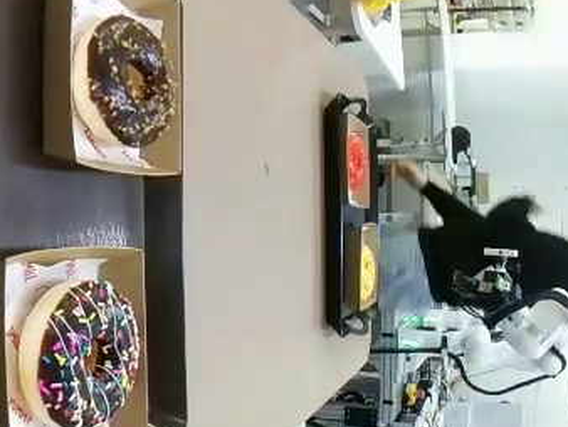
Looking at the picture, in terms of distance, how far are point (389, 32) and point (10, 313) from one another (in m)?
1.50

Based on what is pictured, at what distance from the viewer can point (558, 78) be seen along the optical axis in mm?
4360

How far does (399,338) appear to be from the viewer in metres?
2.76

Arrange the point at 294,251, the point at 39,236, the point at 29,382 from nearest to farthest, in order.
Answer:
the point at 29,382 < the point at 39,236 < the point at 294,251

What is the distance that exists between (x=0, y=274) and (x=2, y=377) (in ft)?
0.17

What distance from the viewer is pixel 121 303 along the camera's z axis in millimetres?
375

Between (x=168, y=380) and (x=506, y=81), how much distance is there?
4.60 metres

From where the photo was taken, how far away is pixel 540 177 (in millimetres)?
4542

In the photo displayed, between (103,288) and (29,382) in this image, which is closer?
(29,382)

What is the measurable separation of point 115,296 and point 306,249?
0.51 m

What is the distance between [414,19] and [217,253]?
414.5cm

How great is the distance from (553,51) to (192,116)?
177.77 inches

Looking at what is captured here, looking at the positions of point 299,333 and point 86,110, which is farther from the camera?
point 299,333

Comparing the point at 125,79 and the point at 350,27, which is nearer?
the point at 125,79

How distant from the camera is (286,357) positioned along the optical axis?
0.77 meters

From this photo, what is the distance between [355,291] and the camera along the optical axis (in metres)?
0.98

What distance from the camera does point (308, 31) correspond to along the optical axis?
2.945ft

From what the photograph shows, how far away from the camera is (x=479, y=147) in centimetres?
469.4

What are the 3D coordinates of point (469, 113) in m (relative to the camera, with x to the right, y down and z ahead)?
(1.473, -0.820, 4.678)

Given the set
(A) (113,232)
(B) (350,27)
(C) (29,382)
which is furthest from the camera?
(B) (350,27)

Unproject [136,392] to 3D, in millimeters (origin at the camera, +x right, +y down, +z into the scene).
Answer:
(-103, 124, 403)

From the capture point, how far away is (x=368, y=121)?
3.534ft

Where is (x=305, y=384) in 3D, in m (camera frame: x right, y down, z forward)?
(0.031, 0.240, 0.837)
